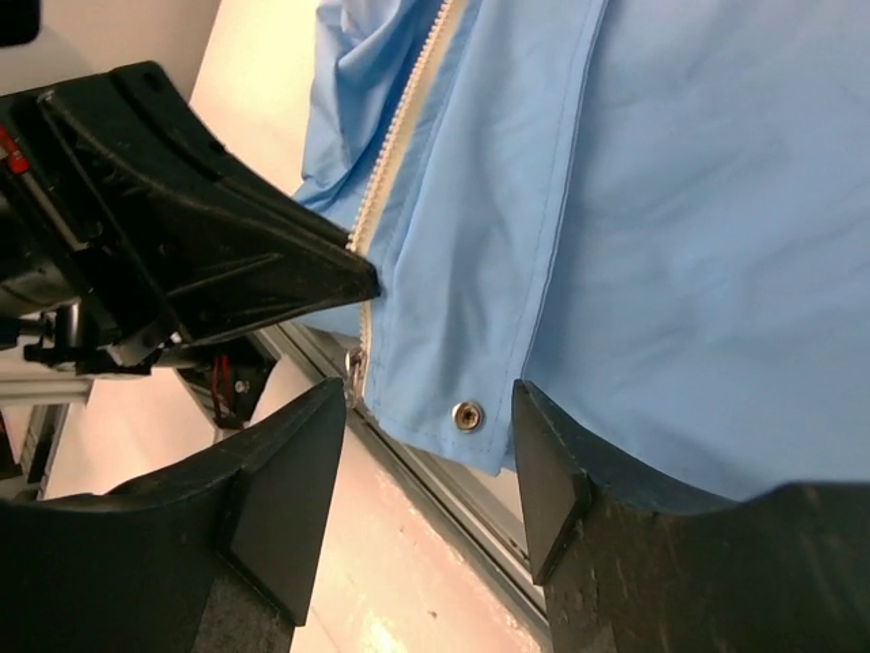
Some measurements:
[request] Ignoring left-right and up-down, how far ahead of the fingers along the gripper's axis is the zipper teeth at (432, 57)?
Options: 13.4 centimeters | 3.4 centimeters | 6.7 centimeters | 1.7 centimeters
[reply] 13.4 centimeters
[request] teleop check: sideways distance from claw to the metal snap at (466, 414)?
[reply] right: 1.3 centimeters
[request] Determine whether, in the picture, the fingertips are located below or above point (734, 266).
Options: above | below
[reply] below
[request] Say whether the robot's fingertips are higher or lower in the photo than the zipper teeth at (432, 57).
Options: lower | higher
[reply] lower
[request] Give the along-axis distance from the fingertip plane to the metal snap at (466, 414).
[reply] 1.7 centimeters
